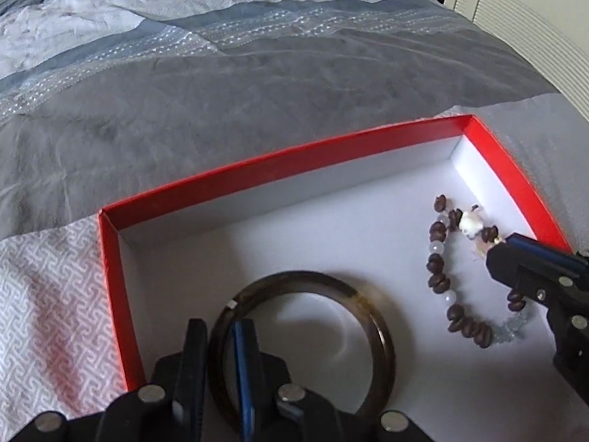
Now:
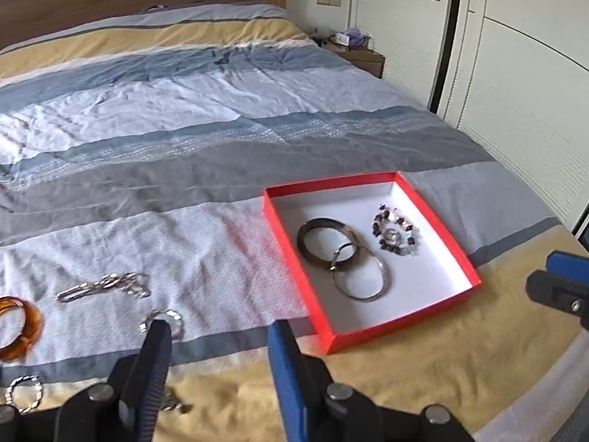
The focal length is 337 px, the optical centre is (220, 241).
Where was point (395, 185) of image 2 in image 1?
[464, 141]
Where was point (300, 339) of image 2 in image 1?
out of view
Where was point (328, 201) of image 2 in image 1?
[311, 197]
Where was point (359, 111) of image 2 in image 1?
[353, 0]
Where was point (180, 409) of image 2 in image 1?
out of view
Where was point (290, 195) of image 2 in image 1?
[192, 204]
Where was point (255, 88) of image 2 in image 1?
out of view
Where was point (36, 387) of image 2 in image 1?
out of view
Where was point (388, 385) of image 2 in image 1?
out of view
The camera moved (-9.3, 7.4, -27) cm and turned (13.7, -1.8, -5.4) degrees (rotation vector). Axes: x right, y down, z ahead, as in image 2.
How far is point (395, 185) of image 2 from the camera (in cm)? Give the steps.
In image 1: (464, 141)
Lens distortion: too large to triangulate
Estimated depth: about 42.6 cm
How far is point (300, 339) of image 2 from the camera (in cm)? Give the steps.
In image 1: out of view, so can't triangulate
Estimated depth: about 29.9 cm
